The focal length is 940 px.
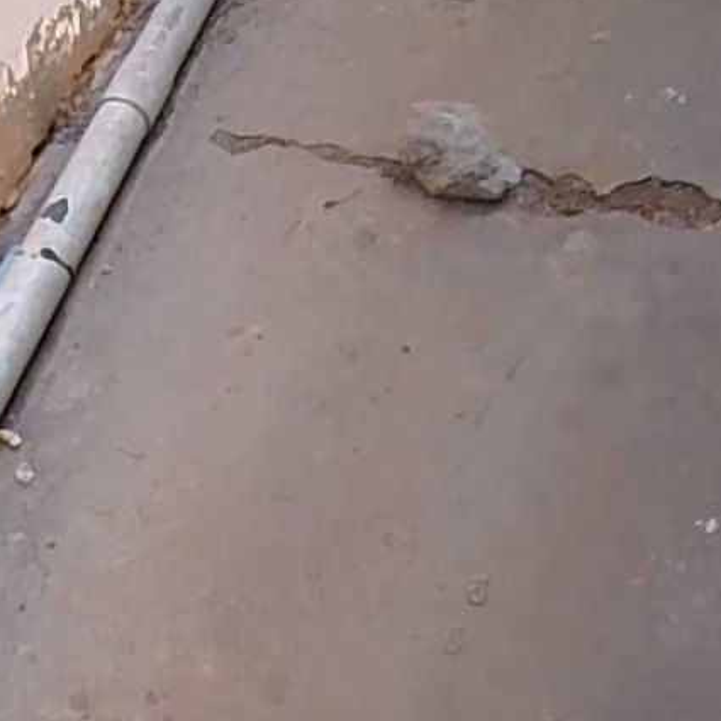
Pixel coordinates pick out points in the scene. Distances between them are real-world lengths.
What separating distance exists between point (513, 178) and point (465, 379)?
0.198 meters

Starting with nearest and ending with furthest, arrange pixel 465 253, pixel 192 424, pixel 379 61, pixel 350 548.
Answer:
pixel 350 548
pixel 192 424
pixel 465 253
pixel 379 61

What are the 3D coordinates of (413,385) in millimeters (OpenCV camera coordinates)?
(42, 20, 749)

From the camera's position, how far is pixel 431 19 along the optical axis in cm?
105.4

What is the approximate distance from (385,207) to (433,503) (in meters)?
0.295

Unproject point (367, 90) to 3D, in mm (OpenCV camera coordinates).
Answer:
(7, -285, 999)

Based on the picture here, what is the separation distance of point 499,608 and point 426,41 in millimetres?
654

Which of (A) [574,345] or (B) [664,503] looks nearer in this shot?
(B) [664,503]

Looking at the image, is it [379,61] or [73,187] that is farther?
[379,61]

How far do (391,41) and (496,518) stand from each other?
59.7 centimetres

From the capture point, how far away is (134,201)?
869mm

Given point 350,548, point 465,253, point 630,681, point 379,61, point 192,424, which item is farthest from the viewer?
point 379,61

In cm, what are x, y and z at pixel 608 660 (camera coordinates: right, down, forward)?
(15.8, 19.2, 60.5)

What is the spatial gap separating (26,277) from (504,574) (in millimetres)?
431

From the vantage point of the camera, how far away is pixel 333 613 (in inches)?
25.00

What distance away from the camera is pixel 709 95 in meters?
0.919

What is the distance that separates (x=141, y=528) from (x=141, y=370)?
0.459ft

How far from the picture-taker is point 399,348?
76.3cm

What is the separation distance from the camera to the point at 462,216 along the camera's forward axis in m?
0.839

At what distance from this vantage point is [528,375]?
0.740m

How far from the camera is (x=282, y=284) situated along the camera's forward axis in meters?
0.808

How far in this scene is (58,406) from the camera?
2.410 ft

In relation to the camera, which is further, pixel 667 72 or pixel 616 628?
pixel 667 72
